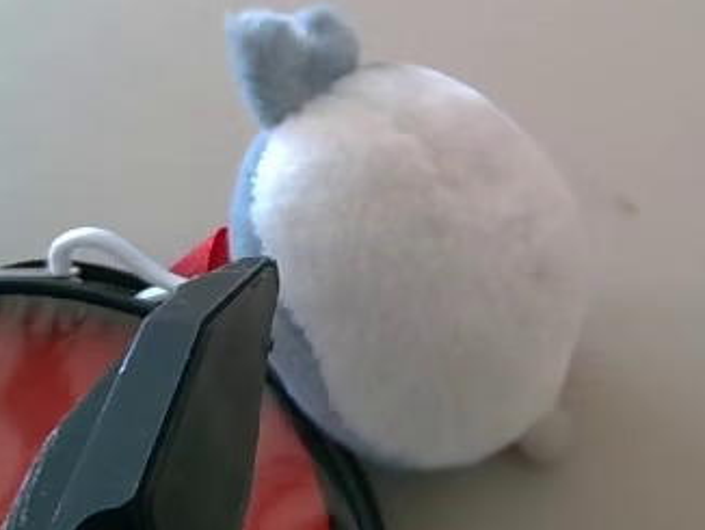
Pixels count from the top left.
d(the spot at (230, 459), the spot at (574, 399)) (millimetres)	132
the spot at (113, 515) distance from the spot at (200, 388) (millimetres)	18
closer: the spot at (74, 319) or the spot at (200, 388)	spot at (200, 388)
